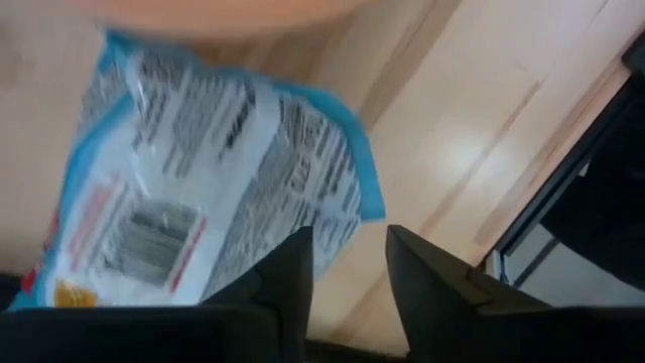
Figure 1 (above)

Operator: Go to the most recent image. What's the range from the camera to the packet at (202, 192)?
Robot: Somewhere near 10.9 centimeters.
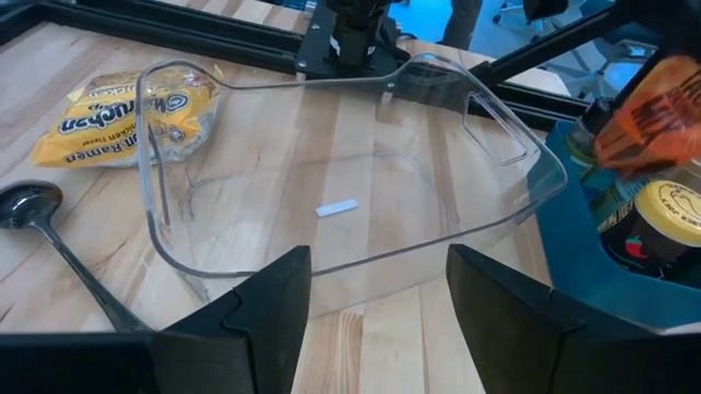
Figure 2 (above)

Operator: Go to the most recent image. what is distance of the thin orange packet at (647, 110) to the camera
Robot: The thin orange packet at (647, 110) sits about 26.0 centimeters away.
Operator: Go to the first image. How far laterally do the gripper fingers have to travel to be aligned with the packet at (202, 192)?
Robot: Maybe 5.1 centimeters left.
